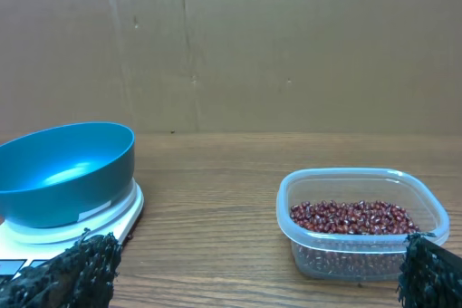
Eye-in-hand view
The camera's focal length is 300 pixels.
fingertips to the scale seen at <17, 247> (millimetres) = 352
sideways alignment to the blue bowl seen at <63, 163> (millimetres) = left: 281
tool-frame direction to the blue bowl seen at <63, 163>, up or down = down
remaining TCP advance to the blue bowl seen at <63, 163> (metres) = 0.285
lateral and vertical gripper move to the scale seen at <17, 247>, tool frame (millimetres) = left: 266 / down: 161
